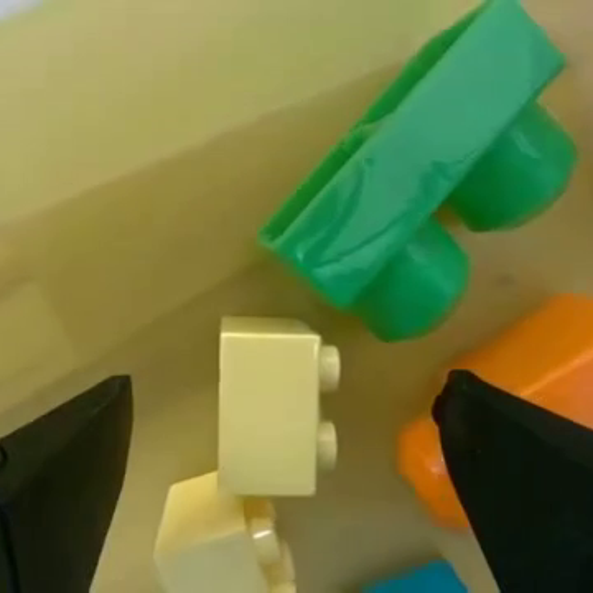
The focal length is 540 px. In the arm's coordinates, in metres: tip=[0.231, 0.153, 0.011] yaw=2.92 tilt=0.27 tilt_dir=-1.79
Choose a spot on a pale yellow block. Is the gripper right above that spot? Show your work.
Pale yellow block: pixel (280, 368)
Going straight down, the gripper lands at: (284, 394)
Error right in the image ≈ -0.001 m
Error up in the image ≈ 0.007 m
Image right, in the arm's axes = (cos(yaw), sin(yaw)) = (cos(2.92), sin(2.92)) = (-0.976, 0.220)
Image up, in the arm's axes = (-sin(yaw), cos(yaw)) = (-0.220, -0.976)
Move = error right * image right + error up * image up = -0.001 * (-0.976, 0.220) + 0.007 * (-0.220, -0.976) = (-0.001, -0.007) m
New position = tip + move = (0.231, 0.153) + (-0.001, -0.007) = (0.230, 0.146) m
Length of the move = sqrt((-0.001)^2 + (-0.007)^2) = 0.007 m
Lined up (within 0.02 m)? 0.007 < 0.02, so yes
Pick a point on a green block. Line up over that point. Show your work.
Green block: pixel (455, 142)
Going straight down, the gripper lands at: (284, 394)
Error right in the image ≈ 0.031 m
Error up in the image ≈ 0.049 m
Image right, in the arm's axes = (cos(yaw), sin(yaw)) = (cos(2.92), sin(2.92)) = (-0.976, 0.220)
Image up, in the arm's axes = (-sin(yaw), cos(yaw)) = (-0.220, -0.976)
Move = error right * image right + error up * image up = 0.031 * (-0.976, 0.220) + 0.049 * (-0.220, -0.976) = (-0.041, -0.041) m
New position = tip + move = (0.231, 0.153) + (-0.041, -0.041) = (0.190, 0.112) m
Length of the move = sqrt((-0.041)^2 + (-0.041)^2) = 0.058 m
Lined up to begin with (within 0.02 m)? 0.058 >= 0.02, so no
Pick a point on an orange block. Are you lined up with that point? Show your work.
Orange block: pixel (590, 359)
Going straight down, the gripper lands at: (284, 394)
Error right in the image ≈ 0.060 m
Error up in the image ≈ 0.008 m
Image right, in the arm's axes = (cos(yaw), sin(yaw)) = (cos(2.92), sin(2.92)) = (-0.976, 0.220)
Image up, in the arm's axes = (-sin(yaw), cos(yaw)) = (-0.220, -0.976)
Move = error right * image right + error up * image up = 0.060 * (-0.976, 0.220) + 0.008 * (-0.220, -0.976) = (-0.060, 0.005) m
New position = tip + move = (0.231, 0.153) + (-0.060, 0.005) = (0.171, 0.158) m
Length of the move = sqrt((-0.060)^2 + 0.005^2) = 0.060 m
Lined up (within 0.02 m)? 0.060 >= 0.02, so no
